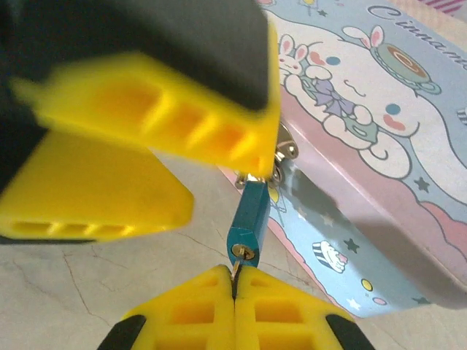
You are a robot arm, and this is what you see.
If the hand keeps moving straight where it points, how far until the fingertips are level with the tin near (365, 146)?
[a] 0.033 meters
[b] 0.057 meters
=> a
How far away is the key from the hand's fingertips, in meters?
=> 0.007 meters
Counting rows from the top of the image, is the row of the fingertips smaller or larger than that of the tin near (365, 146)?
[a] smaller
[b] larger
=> b
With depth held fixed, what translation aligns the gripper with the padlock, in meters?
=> Right: 0.005 meters, up: 0.015 meters
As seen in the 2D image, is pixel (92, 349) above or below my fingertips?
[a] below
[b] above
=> a
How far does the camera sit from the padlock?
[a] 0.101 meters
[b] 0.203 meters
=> a
